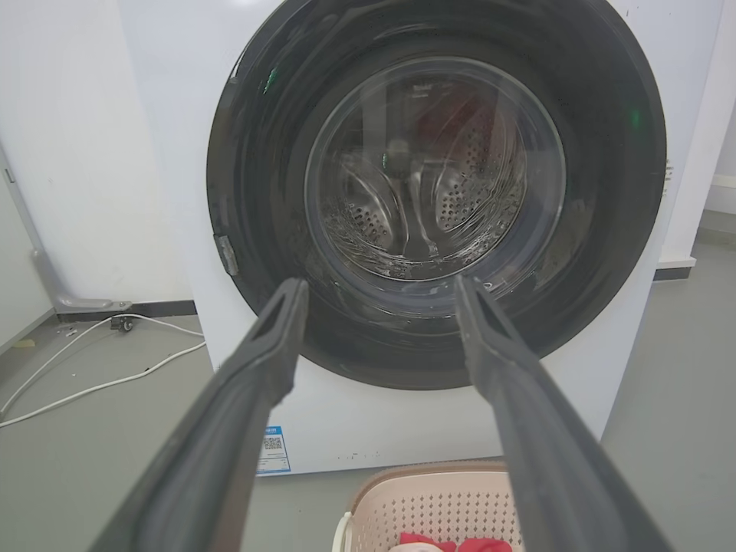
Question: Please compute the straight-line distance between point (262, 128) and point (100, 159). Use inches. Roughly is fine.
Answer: approx 33 in

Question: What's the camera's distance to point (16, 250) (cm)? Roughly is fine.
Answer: Point (16, 250) sits about 100 cm away.

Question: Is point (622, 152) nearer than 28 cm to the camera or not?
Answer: No.

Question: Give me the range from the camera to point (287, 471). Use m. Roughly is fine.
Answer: Somewhere near 0.64 m.

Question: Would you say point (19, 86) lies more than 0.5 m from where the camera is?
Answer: Yes.

